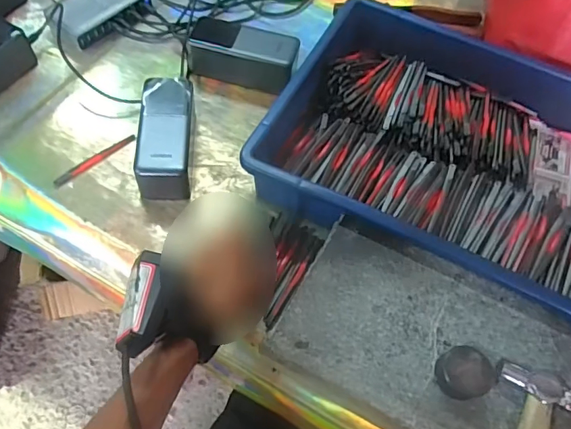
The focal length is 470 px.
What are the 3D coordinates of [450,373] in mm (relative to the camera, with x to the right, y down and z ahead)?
(126, 122, 358)

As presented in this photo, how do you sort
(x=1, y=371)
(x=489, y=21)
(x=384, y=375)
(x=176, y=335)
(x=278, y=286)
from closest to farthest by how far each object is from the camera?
(x=176, y=335) < (x=384, y=375) < (x=278, y=286) < (x=489, y=21) < (x=1, y=371)

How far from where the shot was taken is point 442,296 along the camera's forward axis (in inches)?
16.09

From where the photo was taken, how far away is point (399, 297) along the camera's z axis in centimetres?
40.5

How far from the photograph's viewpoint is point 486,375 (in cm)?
36.1

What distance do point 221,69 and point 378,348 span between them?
377 millimetres

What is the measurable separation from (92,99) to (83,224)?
0.596 feet

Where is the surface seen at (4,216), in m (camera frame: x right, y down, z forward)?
(-0.300, 0.003, 0.485)

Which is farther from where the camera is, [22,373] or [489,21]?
[22,373]

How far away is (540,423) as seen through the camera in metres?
0.35

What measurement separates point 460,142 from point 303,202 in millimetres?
192

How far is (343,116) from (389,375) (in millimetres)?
287

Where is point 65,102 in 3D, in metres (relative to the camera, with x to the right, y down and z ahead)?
(-0.267, -0.136, 0.562)

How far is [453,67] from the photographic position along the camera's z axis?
573 millimetres

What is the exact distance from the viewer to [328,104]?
0.54m

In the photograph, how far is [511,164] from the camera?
0.53 m

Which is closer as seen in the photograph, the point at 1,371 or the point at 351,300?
the point at 351,300

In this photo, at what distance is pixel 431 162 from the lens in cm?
50.5

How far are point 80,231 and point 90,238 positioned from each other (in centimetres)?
1.2

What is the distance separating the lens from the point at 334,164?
0.50 meters

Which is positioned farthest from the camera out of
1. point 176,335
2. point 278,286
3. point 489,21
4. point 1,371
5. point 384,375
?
point 1,371

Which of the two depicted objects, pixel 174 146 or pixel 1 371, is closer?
pixel 174 146

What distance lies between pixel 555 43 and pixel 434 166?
0.20 metres
